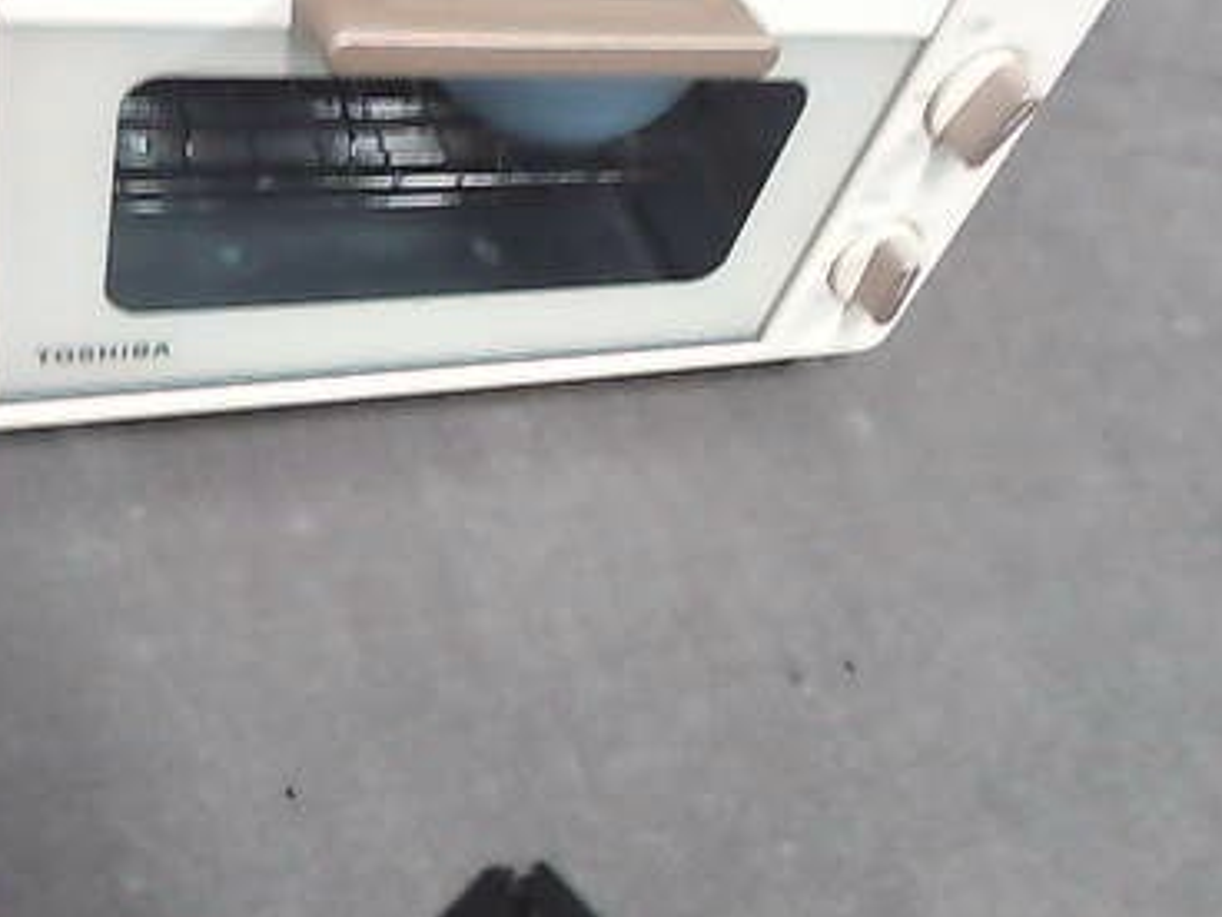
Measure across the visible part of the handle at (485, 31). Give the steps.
Physical size ≈ 13.1 cm
Edges: (292, 25), (774, 41)
Size in pixels = sqrt((774 - 292)^2 + (41 - 25)^2) = 482 px
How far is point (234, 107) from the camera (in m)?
0.409
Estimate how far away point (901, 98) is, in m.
0.494
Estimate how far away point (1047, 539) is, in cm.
62.5
